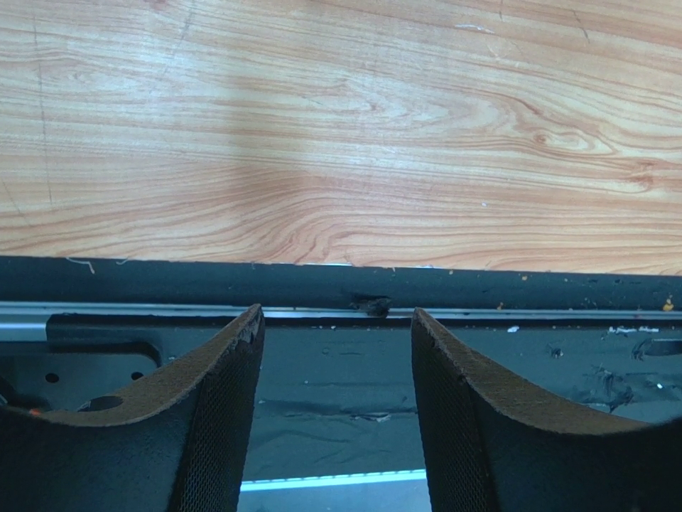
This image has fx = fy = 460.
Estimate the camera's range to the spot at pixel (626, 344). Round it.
12 in, roughly.
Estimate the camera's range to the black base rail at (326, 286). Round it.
10 in, roughly.
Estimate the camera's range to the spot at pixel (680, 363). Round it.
13 in, roughly.
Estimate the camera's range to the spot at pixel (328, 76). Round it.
8 in, roughly.
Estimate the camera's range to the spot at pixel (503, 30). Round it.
8 in, roughly.
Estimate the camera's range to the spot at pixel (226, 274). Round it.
9 in, roughly.
